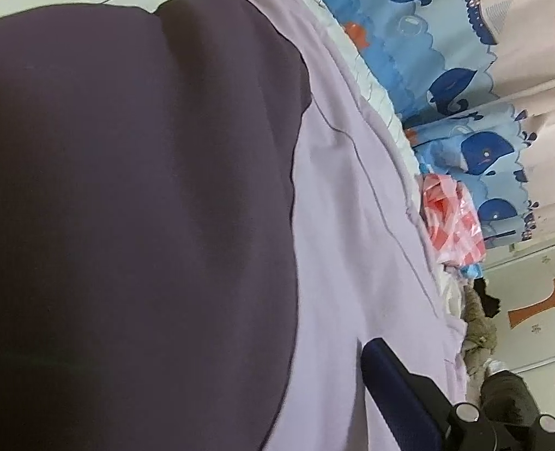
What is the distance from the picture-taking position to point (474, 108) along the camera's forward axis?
1.018 metres

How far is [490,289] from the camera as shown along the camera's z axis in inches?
64.50

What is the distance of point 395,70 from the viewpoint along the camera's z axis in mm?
996

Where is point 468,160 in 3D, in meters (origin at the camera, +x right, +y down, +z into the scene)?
(0.684, -0.237, 1.050)

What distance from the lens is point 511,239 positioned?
1.465m

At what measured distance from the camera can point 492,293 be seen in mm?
1623

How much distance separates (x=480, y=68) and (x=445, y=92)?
6.96 inches

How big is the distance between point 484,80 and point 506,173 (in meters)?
0.376

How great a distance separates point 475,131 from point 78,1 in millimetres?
1177

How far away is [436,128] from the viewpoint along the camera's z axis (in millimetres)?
1041

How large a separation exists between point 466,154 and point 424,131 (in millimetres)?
171

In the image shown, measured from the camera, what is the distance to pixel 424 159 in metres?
1.060

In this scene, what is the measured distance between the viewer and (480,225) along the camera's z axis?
1.414 metres

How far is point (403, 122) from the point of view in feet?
3.751

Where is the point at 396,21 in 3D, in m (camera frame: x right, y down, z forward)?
(0.394, -0.631, 0.868)

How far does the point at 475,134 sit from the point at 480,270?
50.6 cm

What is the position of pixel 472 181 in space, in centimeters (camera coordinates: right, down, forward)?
(81.0, -18.9, 122.1)
